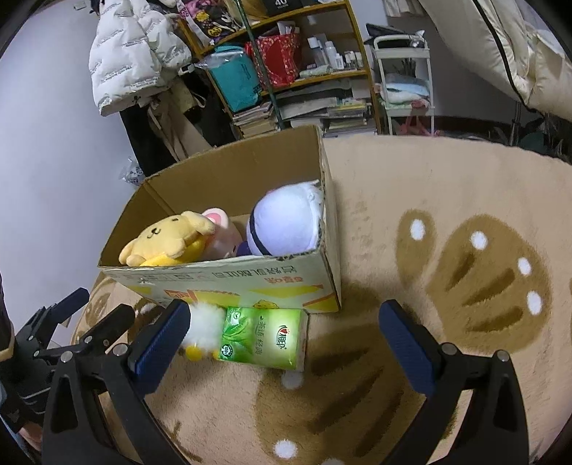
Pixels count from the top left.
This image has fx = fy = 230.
What depth does the camera see the spot at [270, 393] at? Roughly is fine.
7 inches
What depth does the camera see the spot at [237, 94] at? Roughly is fine.
34 inches
Straight-line distance, the spot at [270, 393] to the spot at [288, 247]? Roughly is fine.
5 inches
